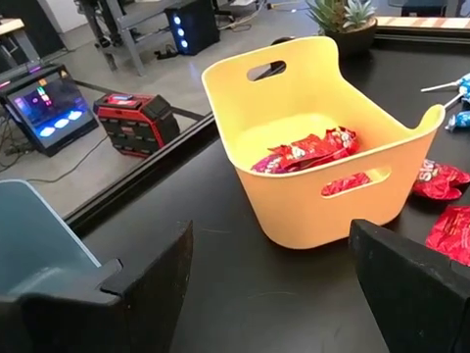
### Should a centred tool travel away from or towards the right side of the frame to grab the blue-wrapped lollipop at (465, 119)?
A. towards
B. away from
A.

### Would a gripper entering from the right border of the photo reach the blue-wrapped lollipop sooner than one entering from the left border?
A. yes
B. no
A.

